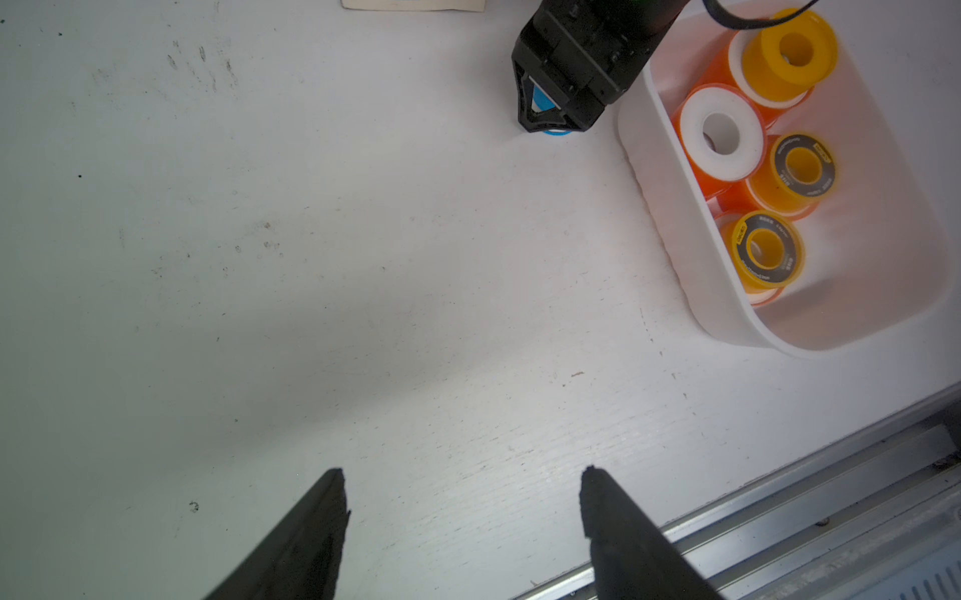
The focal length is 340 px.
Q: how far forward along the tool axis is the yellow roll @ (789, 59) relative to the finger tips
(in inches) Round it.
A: 10 in.
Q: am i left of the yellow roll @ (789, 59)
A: Yes
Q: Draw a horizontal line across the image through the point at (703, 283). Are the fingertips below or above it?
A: Below.
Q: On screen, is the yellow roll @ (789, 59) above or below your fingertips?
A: Above.
